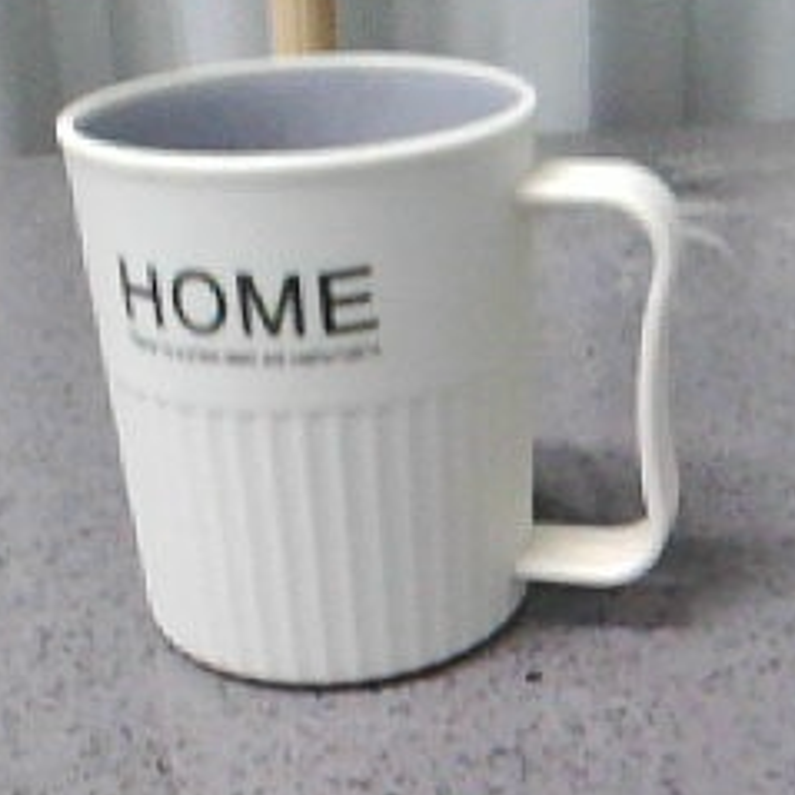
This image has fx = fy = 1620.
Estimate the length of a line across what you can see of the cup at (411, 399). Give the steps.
Real size ≈ 11.4 cm
Endpoints: (346, 55), (461, 657)
Apparent size = sqrt((461 - 346)^2 + (657 - 55)^2) = 613 px
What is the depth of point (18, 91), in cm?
65.7
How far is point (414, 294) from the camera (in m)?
0.252
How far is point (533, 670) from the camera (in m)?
0.295
